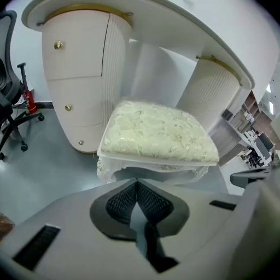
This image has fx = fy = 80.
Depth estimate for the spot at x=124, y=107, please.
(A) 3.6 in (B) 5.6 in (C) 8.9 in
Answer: (C) 8.9 in
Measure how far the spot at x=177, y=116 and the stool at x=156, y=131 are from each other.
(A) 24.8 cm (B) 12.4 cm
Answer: (B) 12.4 cm
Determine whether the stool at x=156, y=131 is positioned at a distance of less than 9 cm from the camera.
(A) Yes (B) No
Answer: (B) No
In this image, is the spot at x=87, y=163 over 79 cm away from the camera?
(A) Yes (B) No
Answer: (B) No
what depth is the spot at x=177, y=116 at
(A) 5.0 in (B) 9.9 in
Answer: (B) 9.9 in
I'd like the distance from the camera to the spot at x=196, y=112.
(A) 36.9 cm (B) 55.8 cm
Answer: (A) 36.9 cm
